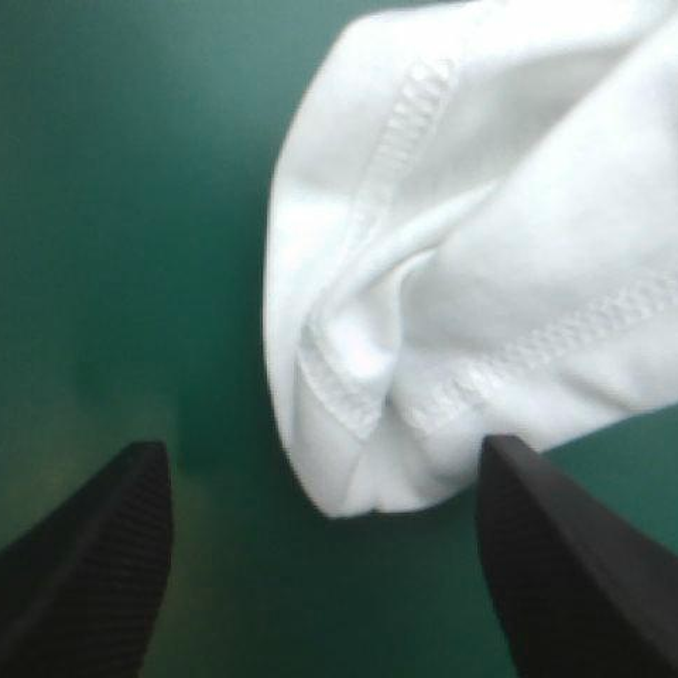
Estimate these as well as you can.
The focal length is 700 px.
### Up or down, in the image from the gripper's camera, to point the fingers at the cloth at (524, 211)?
Up from the camera's view.

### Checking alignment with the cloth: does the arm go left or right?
Confirmed: right.

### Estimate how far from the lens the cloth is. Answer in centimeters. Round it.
Approximately 11 centimetres.

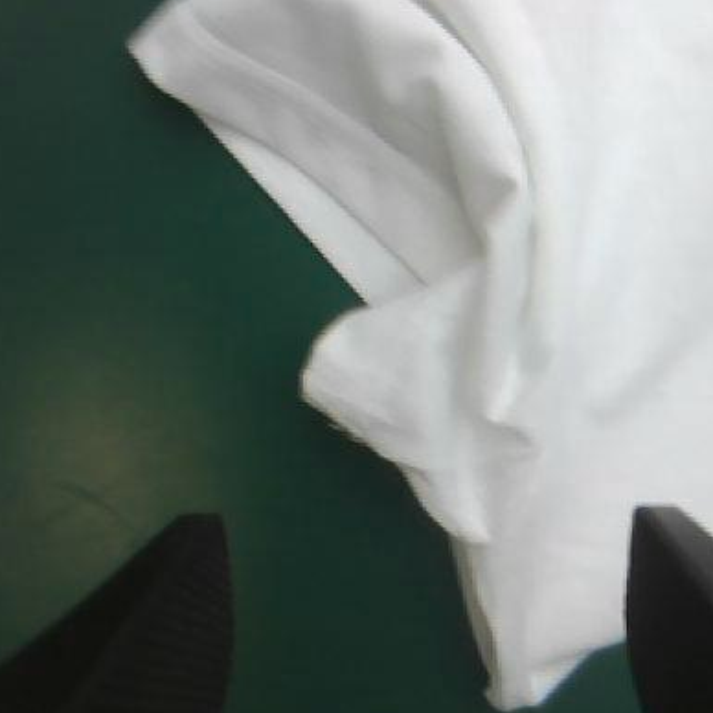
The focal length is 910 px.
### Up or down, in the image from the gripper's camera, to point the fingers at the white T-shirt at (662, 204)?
Up from the camera's view.

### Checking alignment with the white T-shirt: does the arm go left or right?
Confirmed: right.

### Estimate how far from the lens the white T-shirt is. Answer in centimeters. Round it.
Approximately 24 centimetres.

